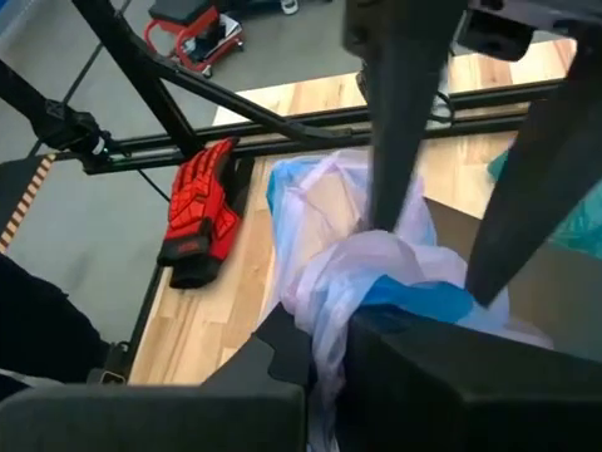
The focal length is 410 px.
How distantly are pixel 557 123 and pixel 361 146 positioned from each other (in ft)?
1.878

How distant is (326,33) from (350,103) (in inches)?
64.26

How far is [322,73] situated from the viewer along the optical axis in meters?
2.002

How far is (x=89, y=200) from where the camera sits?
6.455ft

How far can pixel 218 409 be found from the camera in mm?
35

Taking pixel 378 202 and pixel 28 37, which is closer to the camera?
pixel 378 202

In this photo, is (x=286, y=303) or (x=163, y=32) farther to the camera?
(x=163, y=32)

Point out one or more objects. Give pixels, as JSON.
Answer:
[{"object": "blue drawstring band", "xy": [405, 301]}]

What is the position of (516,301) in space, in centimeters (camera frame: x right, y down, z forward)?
(14.8, 5.3, 29.0)

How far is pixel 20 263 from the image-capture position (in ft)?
6.110

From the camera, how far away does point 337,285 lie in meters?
0.087

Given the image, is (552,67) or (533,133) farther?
(552,67)

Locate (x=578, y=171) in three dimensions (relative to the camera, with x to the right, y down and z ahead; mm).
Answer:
(70, -14, 108)

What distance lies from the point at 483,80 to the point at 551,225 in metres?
0.655

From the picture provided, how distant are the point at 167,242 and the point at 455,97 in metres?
0.507

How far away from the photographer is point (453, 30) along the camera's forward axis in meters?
0.101

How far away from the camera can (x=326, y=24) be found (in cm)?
221.1

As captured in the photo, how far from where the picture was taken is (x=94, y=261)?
5.675ft
